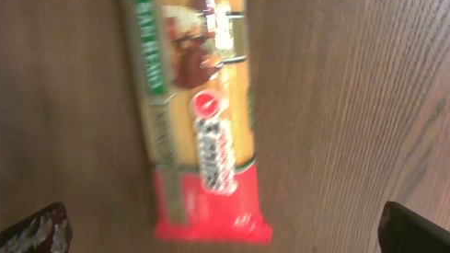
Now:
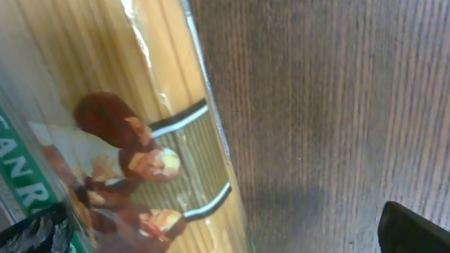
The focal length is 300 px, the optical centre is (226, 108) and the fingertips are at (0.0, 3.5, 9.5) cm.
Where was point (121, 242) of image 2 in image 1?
[190, 72]
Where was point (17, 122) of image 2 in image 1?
[157, 7]
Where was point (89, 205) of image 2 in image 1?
[179, 50]
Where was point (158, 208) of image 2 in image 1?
[212, 54]
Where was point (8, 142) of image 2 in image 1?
[148, 17]
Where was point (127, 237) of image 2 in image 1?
[193, 69]
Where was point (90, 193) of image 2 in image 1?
[183, 42]
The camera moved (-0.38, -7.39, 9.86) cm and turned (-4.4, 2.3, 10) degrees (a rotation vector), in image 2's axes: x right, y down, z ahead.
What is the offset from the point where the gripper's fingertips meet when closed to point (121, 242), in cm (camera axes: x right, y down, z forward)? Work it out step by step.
Same point in image 1: (190, 72)
Lens distortion: small
Without the rotation = (190, 72) rotated by (4.4, -2.3, -10) degrees = (169, 56)
Parallax in y = 56 - 242 = -186 px
Pixels from centre = 56 - 108 = -52 px
Depth = (focal length · move down - pixels from centre · move ahead) / parallax = (300 · (-7.39) - (-52) · 9.86) / (-186) = (-2217 - (-512.72)) / (-186) = -1704.28 / (-186) = 9.2 cm
Right of the camera = (x - centre x) · depth / focal length = (121 - 226) · 9.2 / 300 = -3.2 cm
Down from the camera = (y - centre y) · depth / focal length = (242 - 108) · 9.2 / 300 = 4.1 cm
Offset = (right, down, depth) - fingertips = (-3.2, 4.1, 9.2) - (0.0, 3.5, 9.5) = (-3.2, 0.6, -0.3) cm
Would closing now pinch that exact spot? maybe
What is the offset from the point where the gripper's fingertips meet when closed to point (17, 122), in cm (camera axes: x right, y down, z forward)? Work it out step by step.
Same point in image 1: (157, 7)
Lens distortion: small
Without the rotation = (157, 7) rotated by (4.4, -2.3, -10) degrees = (123, -5)
Parallax in y = -5 - 122 = -127 px
Pixels from centre = -5 - 108 = -113 px
Depth = (focal length · move down - pixels from centre · move ahead) / parallax = (300 · (-7.39) - (-113) · 9.86) / (-127) = (-2217 - (-1114.18)) / (-127) = -1102.82 / (-127) = 8.7 cm
Right of the camera = (x - centre x) · depth / focal length = (17 - 226) · 8.7 / 300 = -6.1 cm
Down from the camera = (y - centre y) · depth / focal length = (122 - 108) · 8.7 / 300 = 0.4 cm
Offset = (right, down, depth) - fingertips = (-6.1, 0.4, 8.7) - (0.0, 3.5, 9.5) = (-6.1, -3.1, -0.8) cm
Would closing now pinch that exact spot? no
